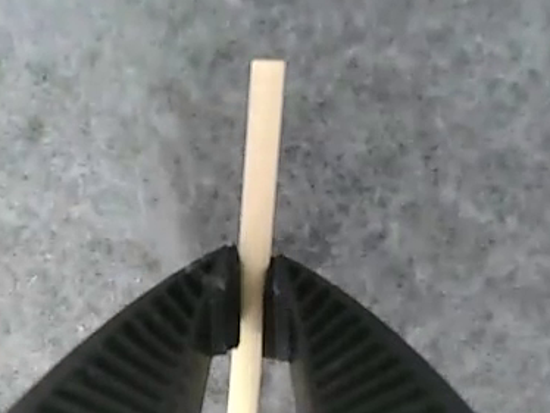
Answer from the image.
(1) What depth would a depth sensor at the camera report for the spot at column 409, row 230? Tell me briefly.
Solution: Its depth is about 12.7 cm.
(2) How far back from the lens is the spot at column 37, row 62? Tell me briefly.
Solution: Depth: 13.0 cm.
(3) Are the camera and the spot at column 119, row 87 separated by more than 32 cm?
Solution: Nope
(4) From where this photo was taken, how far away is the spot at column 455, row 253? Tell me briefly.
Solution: The camera is 12.7 cm from the spot at column 455, row 253.
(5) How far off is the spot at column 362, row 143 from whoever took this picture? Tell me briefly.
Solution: 12.4 cm, roughly.
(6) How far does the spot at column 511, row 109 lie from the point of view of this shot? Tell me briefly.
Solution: 11.9 cm from the camera.
